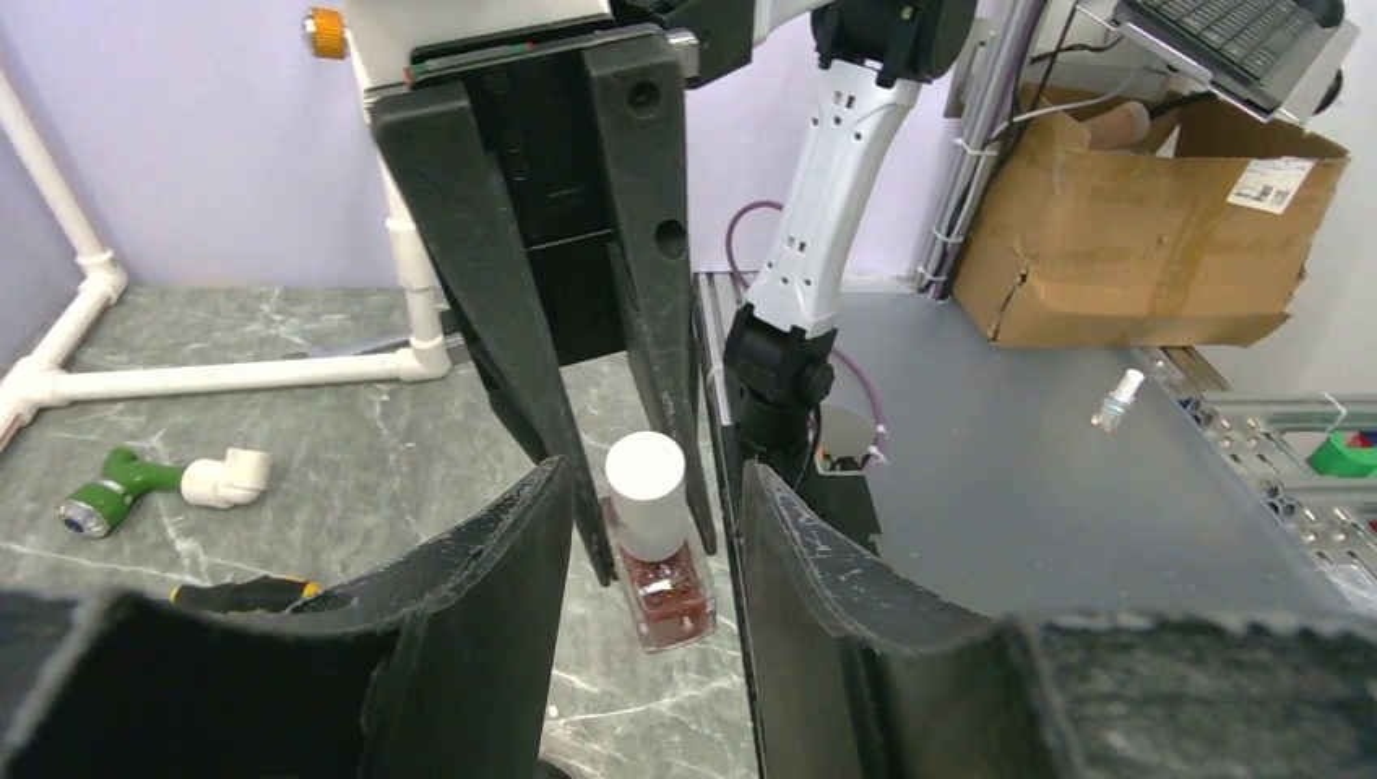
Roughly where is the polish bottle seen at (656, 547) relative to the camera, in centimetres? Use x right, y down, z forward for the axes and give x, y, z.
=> [-0.7, 3.3, 15.3]
